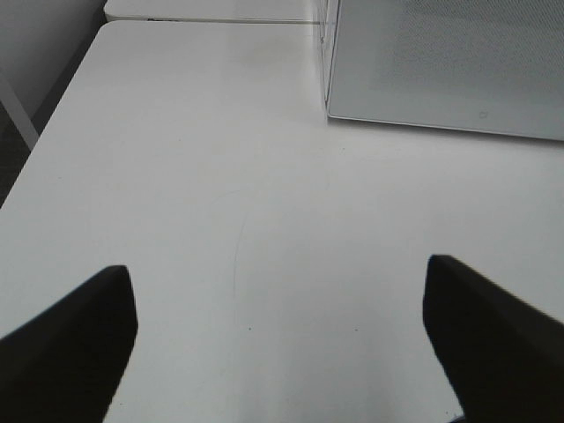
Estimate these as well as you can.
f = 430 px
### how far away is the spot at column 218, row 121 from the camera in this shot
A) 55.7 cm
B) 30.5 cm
A

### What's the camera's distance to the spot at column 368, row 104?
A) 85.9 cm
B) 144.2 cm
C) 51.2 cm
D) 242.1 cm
C

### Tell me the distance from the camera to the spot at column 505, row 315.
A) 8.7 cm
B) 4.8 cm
A

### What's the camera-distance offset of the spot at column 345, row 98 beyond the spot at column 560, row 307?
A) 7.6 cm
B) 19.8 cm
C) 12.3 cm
C

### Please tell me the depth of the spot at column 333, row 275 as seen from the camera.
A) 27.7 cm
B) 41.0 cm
B

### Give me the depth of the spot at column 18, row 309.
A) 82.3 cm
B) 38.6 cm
B

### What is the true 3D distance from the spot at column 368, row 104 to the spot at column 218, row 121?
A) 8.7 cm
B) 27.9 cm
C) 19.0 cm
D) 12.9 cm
C

